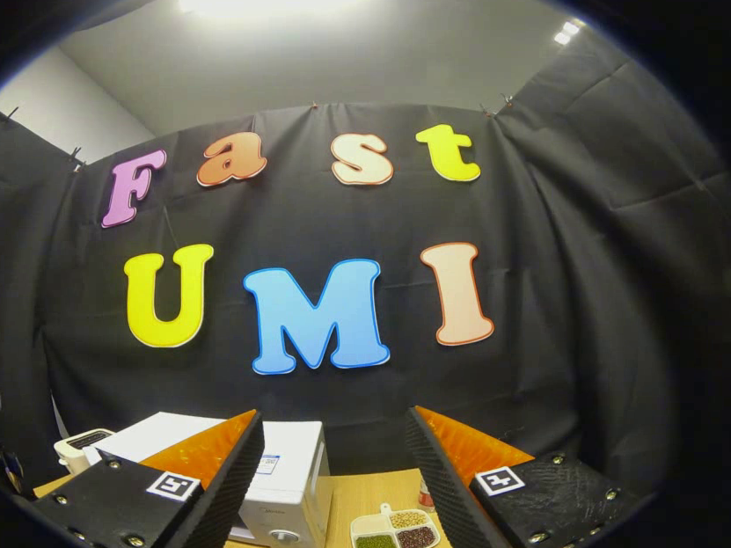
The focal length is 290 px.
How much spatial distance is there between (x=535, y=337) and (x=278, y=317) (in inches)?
27.56

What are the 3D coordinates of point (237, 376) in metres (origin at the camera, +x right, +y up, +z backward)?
(-0.312, -0.288, -0.600)

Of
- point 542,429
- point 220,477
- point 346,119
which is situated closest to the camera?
point 220,477

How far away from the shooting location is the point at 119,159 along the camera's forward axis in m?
0.687

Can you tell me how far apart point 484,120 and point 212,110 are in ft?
6.301

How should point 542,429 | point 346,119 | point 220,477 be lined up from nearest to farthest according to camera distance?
1. point 220,477
2. point 542,429
3. point 346,119

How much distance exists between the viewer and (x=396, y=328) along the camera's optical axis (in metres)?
0.671

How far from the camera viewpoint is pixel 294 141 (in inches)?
30.45

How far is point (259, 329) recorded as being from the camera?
635 millimetres

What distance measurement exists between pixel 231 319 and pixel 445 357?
549 mm

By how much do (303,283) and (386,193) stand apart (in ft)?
1.183

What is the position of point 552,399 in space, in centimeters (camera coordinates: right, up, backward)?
(57.8, -39.8, -61.3)

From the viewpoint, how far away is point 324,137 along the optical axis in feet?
2.583

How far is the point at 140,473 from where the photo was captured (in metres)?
0.045

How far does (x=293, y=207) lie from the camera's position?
716 mm

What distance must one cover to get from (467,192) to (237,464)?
2.881 ft

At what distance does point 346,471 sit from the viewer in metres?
0.548

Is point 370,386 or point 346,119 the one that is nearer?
point 370,386

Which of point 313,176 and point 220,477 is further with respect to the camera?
point 313,176

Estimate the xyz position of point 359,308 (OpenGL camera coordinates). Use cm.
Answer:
(-1.4, -9.3, -67.2)

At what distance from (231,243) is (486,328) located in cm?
71.9

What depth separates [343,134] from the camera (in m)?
0.796
